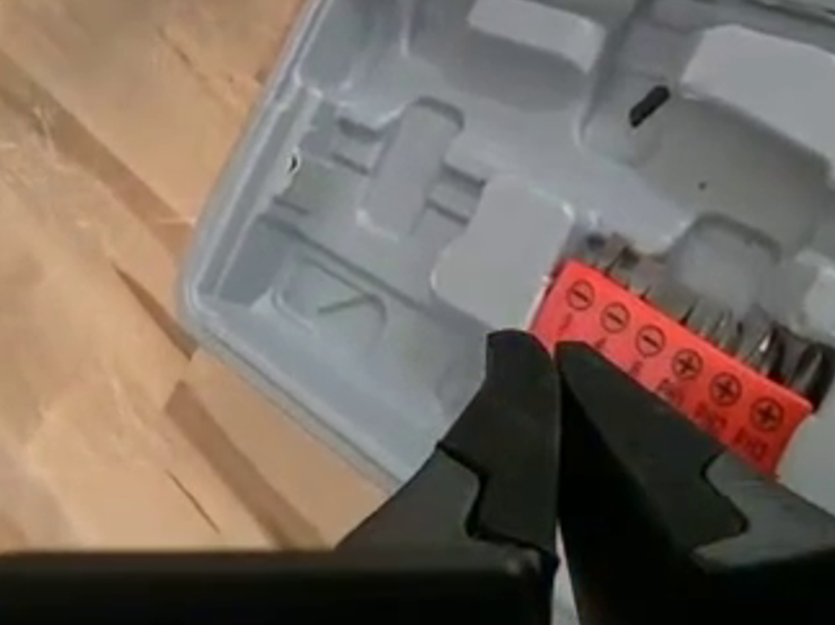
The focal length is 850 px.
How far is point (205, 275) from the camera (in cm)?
19.4
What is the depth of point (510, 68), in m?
0.182
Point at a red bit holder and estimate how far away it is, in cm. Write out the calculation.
Position in the image: (673, 368)
Edge pixels: (548, 292), (790, 436)
Size in pixels = √((790 - 548)² + (436 - 292)²) = 282 px
Actual size ≈ 4.8 cm
Distance from the camera = focal length · actual size / size in pixels = 850 · 4.8 / 282 = 14.5 cm
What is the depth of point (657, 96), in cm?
16.6
